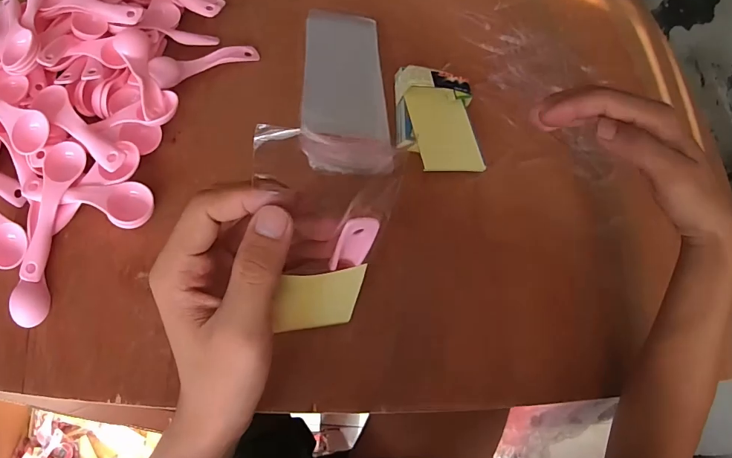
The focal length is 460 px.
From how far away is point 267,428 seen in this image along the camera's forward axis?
0.565 meters

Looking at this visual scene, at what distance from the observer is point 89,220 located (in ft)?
1.033

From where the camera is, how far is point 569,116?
25.4cm

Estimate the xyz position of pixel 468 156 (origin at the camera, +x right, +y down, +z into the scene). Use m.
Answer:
(0.091, -0.065, 0.401)

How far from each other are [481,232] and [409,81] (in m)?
0.148

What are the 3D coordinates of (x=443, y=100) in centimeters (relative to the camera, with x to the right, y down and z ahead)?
(7.5, -12.3, 42.4)

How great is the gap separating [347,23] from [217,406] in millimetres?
411

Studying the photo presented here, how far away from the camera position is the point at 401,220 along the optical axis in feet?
1.233

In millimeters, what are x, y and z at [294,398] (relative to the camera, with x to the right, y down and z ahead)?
(-48, 116, 298)

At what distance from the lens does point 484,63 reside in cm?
49.7

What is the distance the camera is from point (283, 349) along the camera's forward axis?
30.7 centimetres

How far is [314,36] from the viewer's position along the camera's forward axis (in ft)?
1.459

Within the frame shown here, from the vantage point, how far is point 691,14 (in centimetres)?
114.8

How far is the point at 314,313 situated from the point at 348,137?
17.5 centimetres

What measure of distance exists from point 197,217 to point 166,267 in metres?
0.027

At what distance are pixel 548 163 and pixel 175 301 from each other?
391mm

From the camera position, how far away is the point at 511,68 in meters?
0.507

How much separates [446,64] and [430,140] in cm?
13.7
